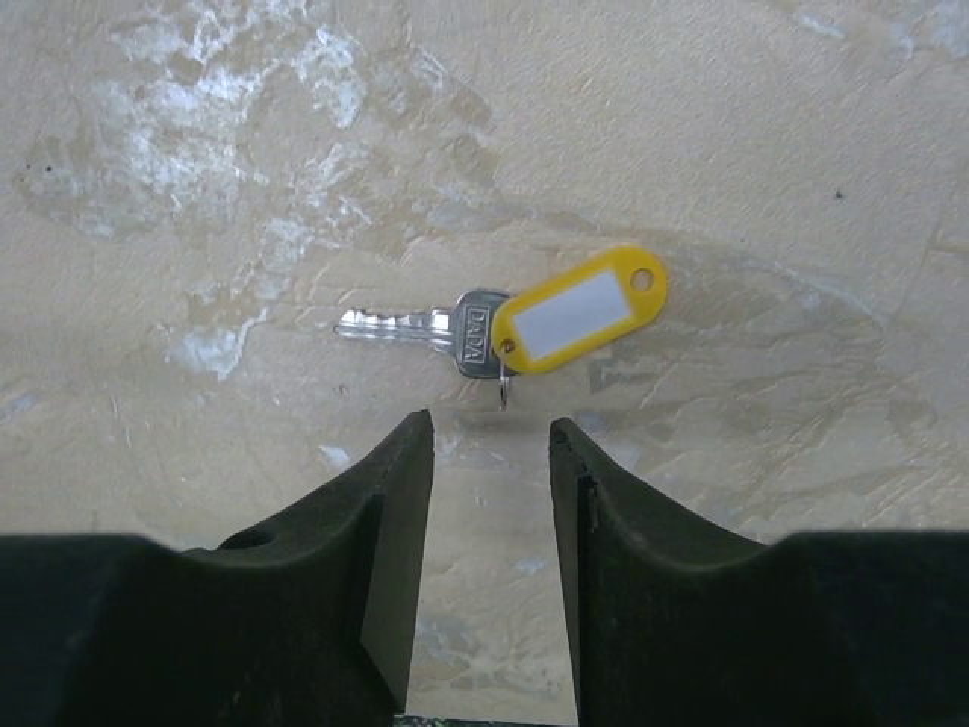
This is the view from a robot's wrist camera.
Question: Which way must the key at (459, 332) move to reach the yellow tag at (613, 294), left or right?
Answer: right

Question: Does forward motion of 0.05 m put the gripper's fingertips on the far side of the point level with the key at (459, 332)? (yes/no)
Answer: Yes.

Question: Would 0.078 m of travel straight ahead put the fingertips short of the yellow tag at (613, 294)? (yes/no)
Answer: No.

